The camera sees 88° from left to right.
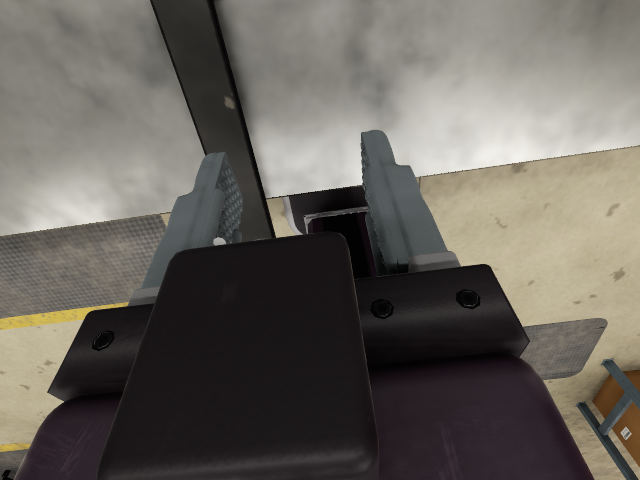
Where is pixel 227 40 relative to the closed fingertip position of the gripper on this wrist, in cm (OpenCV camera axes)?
(-4.0, -7.6, 2.7)

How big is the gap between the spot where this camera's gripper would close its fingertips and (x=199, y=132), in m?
0.085

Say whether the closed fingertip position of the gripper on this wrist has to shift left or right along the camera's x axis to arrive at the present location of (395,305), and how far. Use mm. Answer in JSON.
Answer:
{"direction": "right", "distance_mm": 26}

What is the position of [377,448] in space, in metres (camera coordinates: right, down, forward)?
(0.006, 0.022, 0.036)

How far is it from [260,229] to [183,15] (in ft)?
0.437

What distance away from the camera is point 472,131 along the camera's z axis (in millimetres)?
217

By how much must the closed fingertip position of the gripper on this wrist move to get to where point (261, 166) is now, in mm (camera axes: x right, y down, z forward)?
(-29, -16, 71)

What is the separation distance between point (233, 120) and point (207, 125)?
0.016m

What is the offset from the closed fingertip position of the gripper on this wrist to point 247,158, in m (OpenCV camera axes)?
(-0.036, -0.019, 0.059)

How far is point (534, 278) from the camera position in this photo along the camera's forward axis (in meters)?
1.841

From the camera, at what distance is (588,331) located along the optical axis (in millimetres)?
2122

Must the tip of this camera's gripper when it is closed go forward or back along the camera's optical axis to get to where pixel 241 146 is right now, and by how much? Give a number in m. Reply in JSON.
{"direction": "forward", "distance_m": 0.054}

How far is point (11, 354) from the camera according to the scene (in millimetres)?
2051

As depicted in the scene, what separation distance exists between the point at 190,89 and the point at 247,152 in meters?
0.046

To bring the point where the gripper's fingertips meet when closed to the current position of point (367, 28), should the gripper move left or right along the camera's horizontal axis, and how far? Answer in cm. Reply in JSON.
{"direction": "right", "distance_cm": 3.6}

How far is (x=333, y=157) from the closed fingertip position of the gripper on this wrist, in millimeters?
75

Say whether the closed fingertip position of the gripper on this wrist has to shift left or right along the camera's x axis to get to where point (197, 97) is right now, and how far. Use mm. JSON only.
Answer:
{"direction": "left", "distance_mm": 60}

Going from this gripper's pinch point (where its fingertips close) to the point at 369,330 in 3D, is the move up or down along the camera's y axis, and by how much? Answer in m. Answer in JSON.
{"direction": "down", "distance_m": 0.051}

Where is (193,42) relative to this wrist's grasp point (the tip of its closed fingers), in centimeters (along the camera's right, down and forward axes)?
(-5.6, -7.1, 2.1)

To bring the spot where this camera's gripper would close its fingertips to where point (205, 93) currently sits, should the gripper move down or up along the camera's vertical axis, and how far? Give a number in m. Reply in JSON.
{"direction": "up", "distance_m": 0.050}
